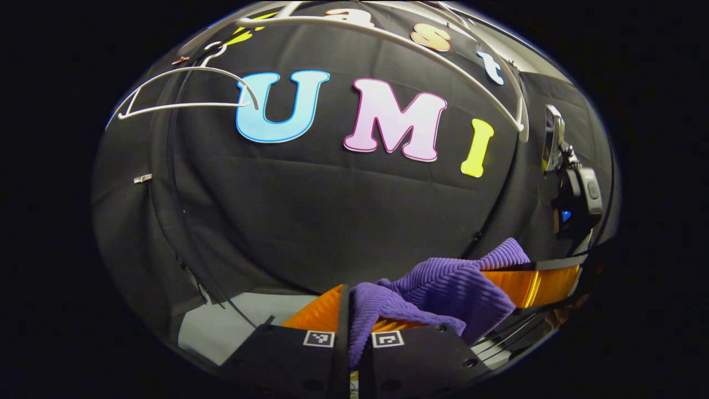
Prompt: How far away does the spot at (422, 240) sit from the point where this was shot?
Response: Roughly 734 mm from the viewpoint.

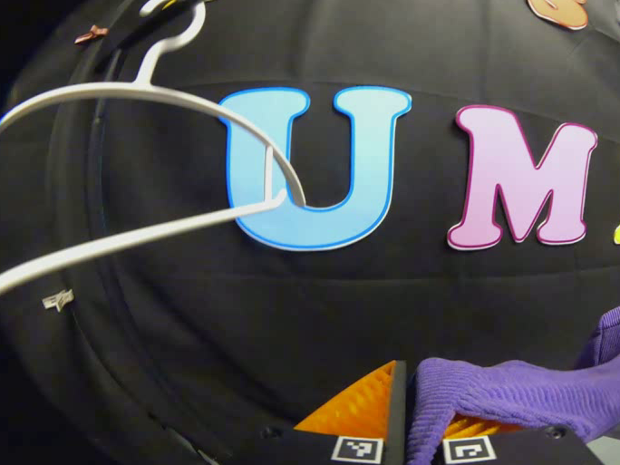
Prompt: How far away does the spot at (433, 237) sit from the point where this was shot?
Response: Roughly 458 mm from the viewpoint.

